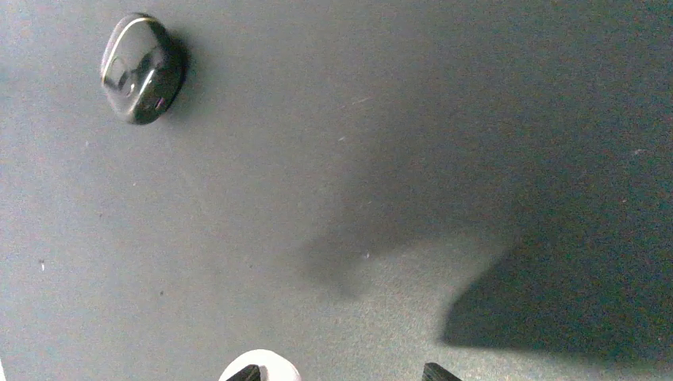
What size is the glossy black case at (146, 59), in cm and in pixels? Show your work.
Actual size ≈ 5.3 cm
Endpoints: (118, 116), (163, 26)
Size in pixels = √((163 - 118)² + (116 - 26)²) = 101 px
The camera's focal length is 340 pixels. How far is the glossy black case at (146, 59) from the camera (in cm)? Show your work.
Distance = focal length × actual size / size in pixels = 340 × 5.3 / 101 = 17.8 cm
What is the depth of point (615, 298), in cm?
9.0
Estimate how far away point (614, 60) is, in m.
0.085
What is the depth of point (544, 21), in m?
0.092
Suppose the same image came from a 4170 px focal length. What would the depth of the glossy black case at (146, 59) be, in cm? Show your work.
Distance = focal length × actual size / size in pixels = 4170 × 5.3 / 101 = 218.8 cm
